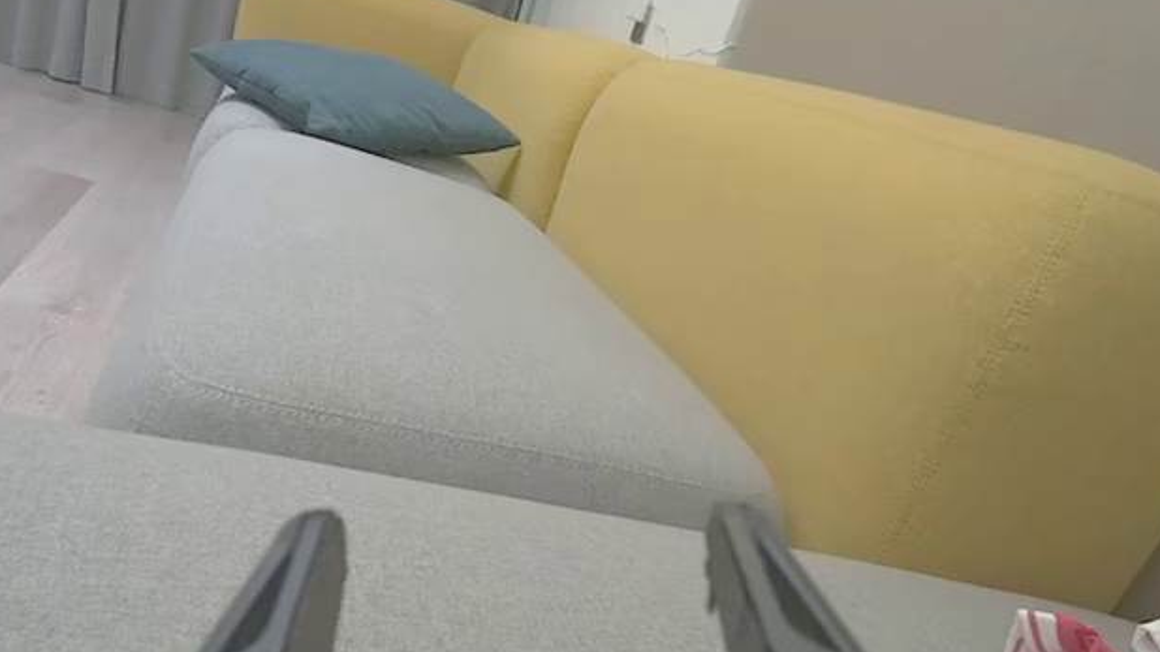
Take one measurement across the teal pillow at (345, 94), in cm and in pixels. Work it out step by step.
Physical size ≈ 66.2 cm
Edges: (192, 52), (516, 143)
Size in pixels = sqrt((516 - 192)^2 + (143 - 52)^2) = 337 px
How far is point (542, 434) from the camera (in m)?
0.72
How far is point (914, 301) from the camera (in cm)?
76.6
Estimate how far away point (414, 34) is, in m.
2.68
